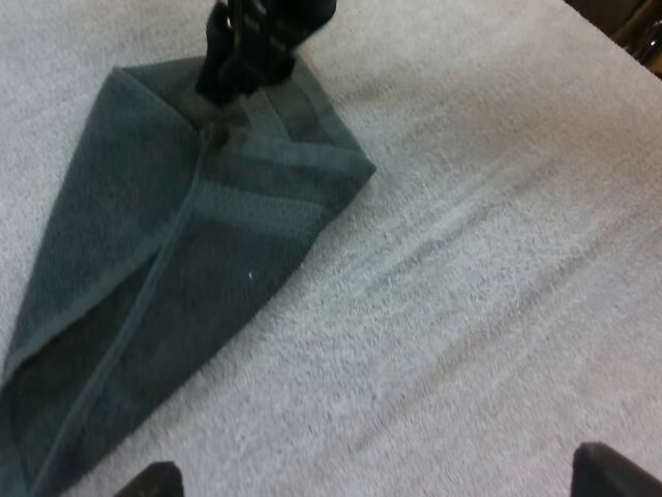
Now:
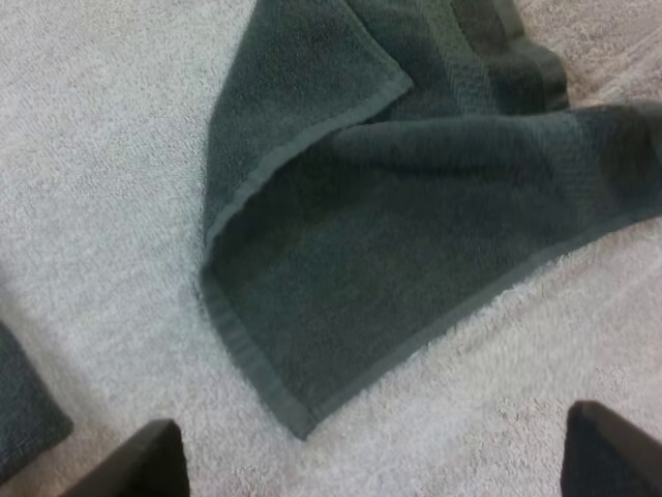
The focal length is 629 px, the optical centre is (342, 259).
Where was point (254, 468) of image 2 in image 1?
out of view
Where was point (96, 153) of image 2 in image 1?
out of view
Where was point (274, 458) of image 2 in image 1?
out of view
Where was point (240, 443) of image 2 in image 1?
out of view
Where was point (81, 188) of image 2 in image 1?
out of view
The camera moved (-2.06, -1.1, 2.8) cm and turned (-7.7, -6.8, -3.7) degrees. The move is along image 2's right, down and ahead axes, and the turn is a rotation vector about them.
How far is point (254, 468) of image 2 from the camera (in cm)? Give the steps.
In image 1: out of view, so can't triangulate
Depth ≈ 28.1 cm
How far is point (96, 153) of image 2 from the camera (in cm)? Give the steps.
In image 1: out of view, so can't triangulate
Depth ≈ 30.8 cm
